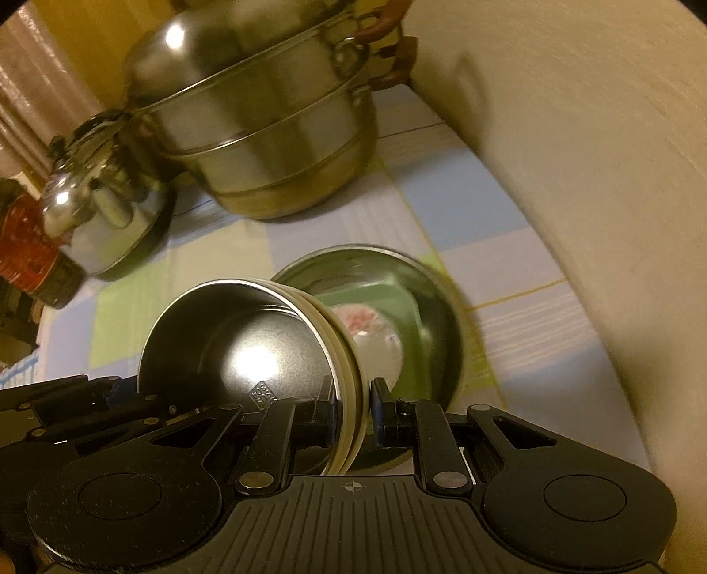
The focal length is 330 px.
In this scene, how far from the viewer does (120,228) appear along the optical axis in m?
0.390

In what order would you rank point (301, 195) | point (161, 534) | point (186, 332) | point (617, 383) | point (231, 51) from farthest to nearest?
point (301, 195), point (617, 383), point (231, 51), point (186, 332), point (161, 534)

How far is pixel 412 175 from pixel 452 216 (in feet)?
0.279

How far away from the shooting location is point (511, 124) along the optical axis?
0.969 feet

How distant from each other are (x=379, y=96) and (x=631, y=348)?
1.742 feet

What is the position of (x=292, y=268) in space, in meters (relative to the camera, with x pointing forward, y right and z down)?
(0.328, -0.061, -0.037)

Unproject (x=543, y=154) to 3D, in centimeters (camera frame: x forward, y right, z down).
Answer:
(26.5, 19.1, -15.1)

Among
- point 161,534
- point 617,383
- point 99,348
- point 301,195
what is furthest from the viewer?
point 99,348

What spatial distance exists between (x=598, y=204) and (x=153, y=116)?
1.403 ft

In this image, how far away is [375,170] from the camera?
1.354 feet

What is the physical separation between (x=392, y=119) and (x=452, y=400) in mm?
424

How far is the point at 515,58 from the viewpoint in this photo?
0.726ft

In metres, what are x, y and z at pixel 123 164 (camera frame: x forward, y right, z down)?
(0.370, -0.339, -0.209)

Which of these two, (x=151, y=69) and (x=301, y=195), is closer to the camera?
(x=151, y=69)

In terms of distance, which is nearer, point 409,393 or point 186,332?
point 186,332

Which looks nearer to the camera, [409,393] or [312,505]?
[312,505]

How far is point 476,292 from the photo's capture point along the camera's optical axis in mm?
312

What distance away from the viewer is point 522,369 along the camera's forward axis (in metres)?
0.269

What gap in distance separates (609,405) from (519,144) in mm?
286

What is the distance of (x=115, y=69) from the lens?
31.5cm

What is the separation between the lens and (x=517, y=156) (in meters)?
0.314

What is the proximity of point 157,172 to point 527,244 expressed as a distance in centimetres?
55.9

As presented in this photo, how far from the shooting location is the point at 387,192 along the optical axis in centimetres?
39.2
